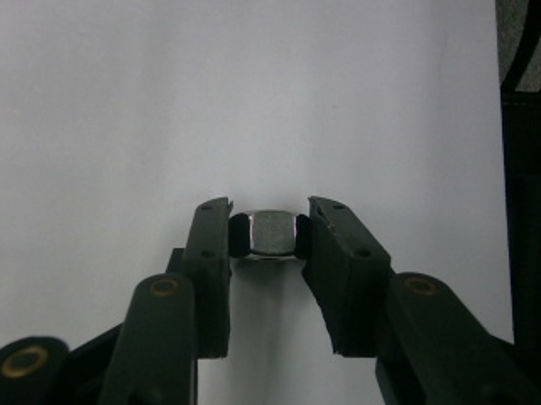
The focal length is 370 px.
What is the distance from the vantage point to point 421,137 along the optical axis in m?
0.127

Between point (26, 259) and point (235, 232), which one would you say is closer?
point (235, 232)

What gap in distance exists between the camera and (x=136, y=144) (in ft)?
0.394

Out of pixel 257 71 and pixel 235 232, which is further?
pixel 257 71

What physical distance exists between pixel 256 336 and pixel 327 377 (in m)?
0.024

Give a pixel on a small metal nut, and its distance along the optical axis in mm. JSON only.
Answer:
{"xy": [269, 233], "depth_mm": 83}

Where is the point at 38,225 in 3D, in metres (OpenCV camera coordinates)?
(-0.075, 0.007, 0.113)

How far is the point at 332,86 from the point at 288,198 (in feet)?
0.139

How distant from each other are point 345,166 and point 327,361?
6.1cm

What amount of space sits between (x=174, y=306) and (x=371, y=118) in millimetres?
94

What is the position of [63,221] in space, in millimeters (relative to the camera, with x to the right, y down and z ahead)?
(-67, 6, 113)

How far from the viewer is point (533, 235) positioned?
8.44 inches

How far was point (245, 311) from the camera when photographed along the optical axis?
0.367ft

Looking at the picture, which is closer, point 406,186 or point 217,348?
point 217,348

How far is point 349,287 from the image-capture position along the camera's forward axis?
0.229ft

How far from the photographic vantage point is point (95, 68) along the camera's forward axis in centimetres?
12.5

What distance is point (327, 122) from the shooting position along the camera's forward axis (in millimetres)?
126

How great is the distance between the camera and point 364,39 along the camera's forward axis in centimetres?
13.3
